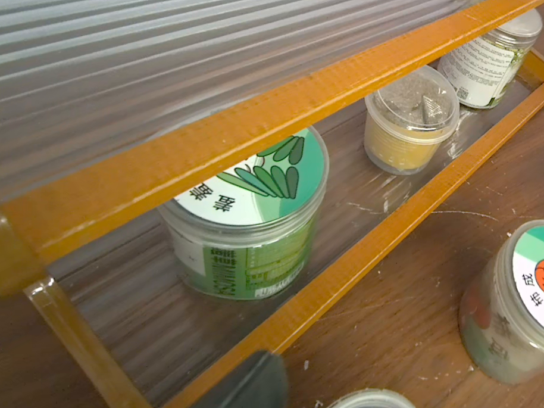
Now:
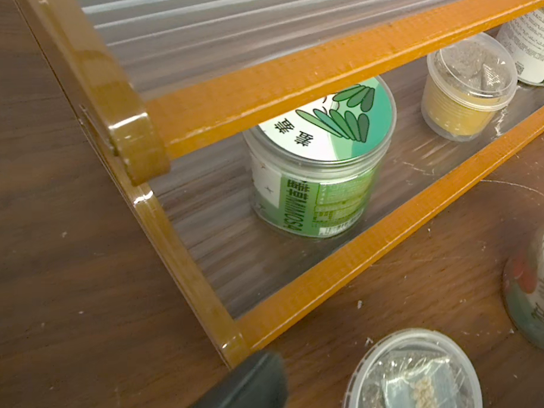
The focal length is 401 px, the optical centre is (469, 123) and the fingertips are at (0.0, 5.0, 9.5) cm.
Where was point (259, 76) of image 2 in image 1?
[156, 153]
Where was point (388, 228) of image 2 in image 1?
[332, 279]
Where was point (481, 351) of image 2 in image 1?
[440, 395]
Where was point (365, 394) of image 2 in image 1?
out of view
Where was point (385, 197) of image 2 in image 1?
[330, 243]
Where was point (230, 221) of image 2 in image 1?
[154, 292]
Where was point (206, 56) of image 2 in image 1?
[93, 136]
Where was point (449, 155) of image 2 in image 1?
[397, 190]
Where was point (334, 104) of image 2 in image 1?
[258, 160]
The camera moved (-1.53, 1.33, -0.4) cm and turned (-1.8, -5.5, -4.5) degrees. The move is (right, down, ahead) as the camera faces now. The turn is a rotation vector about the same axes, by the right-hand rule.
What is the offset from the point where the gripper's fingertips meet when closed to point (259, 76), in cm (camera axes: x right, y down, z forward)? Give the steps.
Same point in image 1: (156, 153)
Lens distortion: small
With the camera's turn undone = (156, 153) rotated by (1.8, 5.5, 4.5) degrees = (213, 117)
Disparity in x = 213 - 259 = -46 px
Pixels from centre = 213 - 469 = -256 px
Depth = (focal length · move right - pixels from centre · move ahead) / disparity = (401 · (-1.53) - (-256) · (-0.4)) / (-46) = (-613.53 - 102.4) / (-46) = -715.93 / (-46) = 15.6 cm
Right of the camera = (x - centre x) · depth / focal length = (259 - 469) · 15.6 / 401 = -8.2 cm
Down from the camera = (y - centre y) · depth / focal length = (76 - 123) · 15.6 / 401 = -1.8 cm
From the fingertips = (right, down, depth) - fingertips = (-8.2, -1.8, 15.6) - (0.0, 5.0, 9.5) = (-8.2, -6.8, 6.1) cm
Is that point where the fingertips would close? no
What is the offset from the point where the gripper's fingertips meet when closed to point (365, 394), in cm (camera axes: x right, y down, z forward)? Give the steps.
Same point in image 1: out of view, so can't triangulate
Depth ≈ 19.6 cm
Right of the camera ≈ -5.1 cm
Down from the camera ≈ 12.3 cm
From the fingertips = (right, down, depth) - fingertips = (-5.1, 12.3, 19.6) - (0.0, 5.0, 9.5) = (-5.1, 7.3, 10.1) cm
Is that point where the fingertips would close? no
